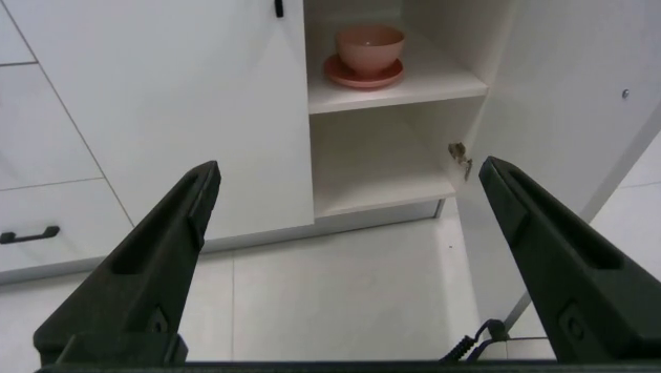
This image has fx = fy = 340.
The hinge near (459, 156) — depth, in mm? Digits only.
830

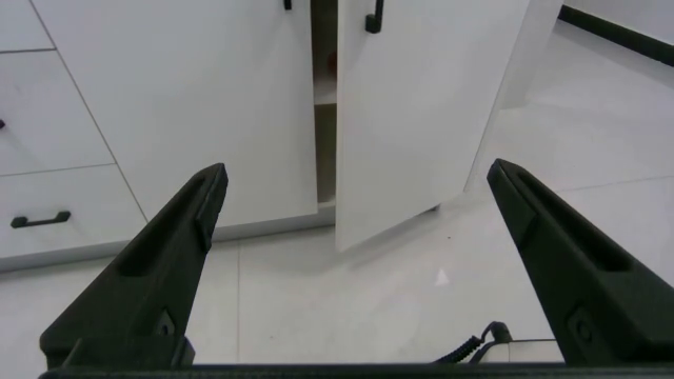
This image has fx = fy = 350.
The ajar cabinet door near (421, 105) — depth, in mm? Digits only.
640

